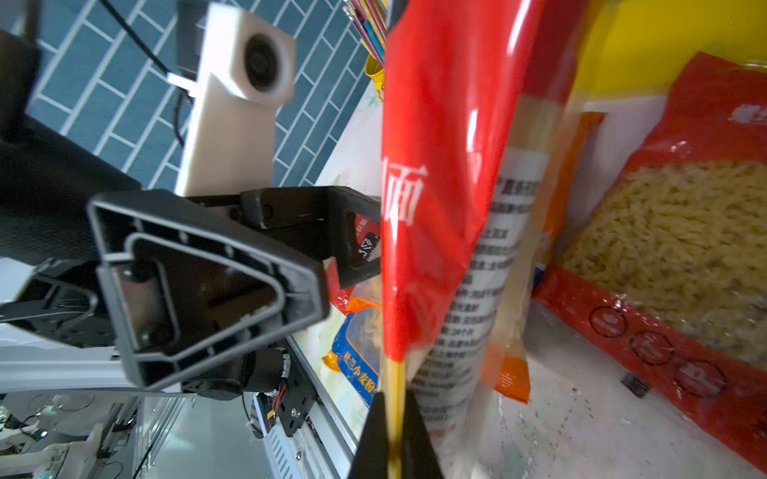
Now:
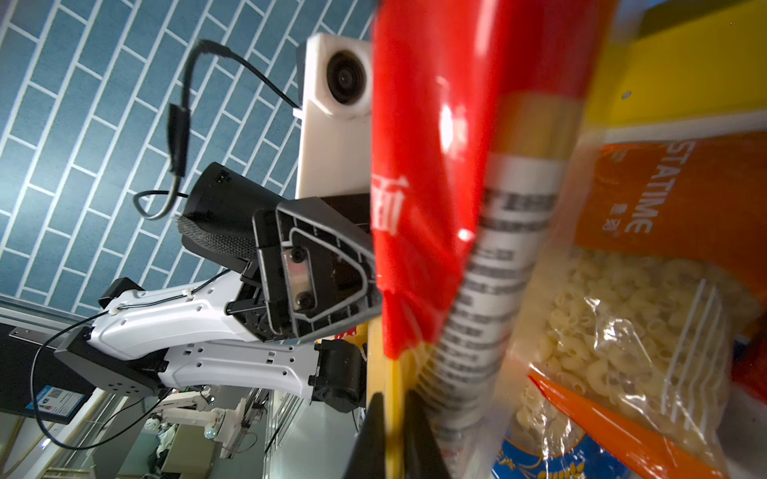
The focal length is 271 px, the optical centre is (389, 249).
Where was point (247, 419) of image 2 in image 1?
[105, 447]
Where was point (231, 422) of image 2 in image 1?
[80, 457]
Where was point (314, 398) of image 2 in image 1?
[185, 391]
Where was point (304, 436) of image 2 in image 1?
[185, 444]
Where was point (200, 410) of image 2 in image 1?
[23, 452]
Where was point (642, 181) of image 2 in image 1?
hidden
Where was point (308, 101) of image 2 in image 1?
moved
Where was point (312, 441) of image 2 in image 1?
[198, 445]
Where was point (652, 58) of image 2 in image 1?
hidden
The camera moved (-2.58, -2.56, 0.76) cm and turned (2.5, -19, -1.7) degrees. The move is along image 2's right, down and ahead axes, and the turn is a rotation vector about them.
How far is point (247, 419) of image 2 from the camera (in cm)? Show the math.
Same point in image 1: (105, 447)
Lens distortion: small, but non-square pixels can throw off triangulation
Estimated depth ≈ 110.2 cm
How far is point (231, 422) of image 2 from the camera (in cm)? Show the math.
Same point in image 1: (80, 457)
Lens distortion: small, but non-square pixels can throw off triangulation
Estimated depth ≈ 108.1 cm
